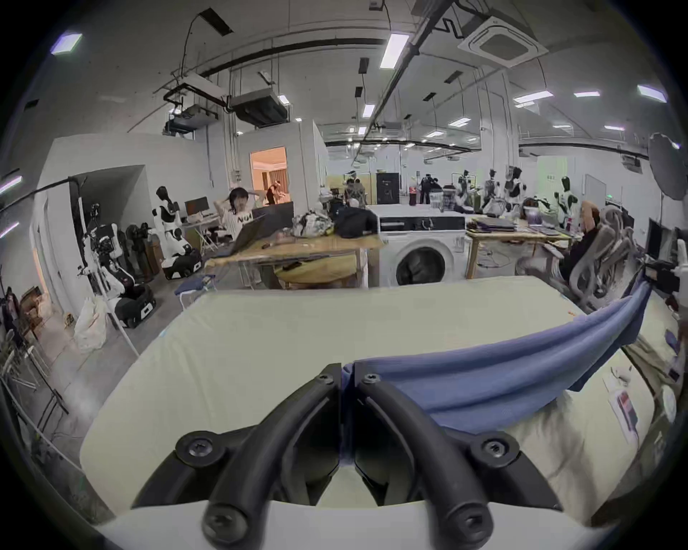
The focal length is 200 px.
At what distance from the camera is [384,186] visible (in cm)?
708.0

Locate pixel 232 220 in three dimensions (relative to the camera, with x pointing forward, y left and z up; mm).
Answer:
(1817, 1126, 562)

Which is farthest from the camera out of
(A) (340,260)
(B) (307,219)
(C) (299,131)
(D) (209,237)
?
(C) (299,131)

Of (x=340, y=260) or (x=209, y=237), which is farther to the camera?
(x=209, y=237)

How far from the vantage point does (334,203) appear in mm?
2301

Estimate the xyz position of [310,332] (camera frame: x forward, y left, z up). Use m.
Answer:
(0.680, 0.115, -0.197)

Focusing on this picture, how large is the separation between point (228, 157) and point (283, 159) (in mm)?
1635

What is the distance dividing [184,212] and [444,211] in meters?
5.203

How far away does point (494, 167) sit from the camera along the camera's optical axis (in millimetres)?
4402

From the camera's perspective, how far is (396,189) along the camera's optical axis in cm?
714.2

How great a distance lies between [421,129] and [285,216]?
811.7 cm

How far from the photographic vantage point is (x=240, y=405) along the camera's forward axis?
402 mm

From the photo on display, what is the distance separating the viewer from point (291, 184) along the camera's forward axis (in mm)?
5403

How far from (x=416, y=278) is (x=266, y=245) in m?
0.985

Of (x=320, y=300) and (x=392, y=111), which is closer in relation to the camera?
(x=320, y=300)

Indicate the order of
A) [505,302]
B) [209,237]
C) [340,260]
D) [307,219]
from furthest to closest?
[209,237] → [340,260] → [307,219] → [505,302]

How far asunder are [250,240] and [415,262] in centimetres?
106.5

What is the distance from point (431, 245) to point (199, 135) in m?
6.367

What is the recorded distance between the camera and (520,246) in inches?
120.81

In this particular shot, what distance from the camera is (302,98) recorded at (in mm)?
5611

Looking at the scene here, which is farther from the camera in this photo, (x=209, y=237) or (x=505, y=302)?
(x=209, y=237)

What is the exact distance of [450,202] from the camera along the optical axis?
3.685 ft

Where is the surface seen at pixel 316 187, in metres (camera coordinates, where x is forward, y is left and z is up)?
(5.544, 0.817, 2.578)
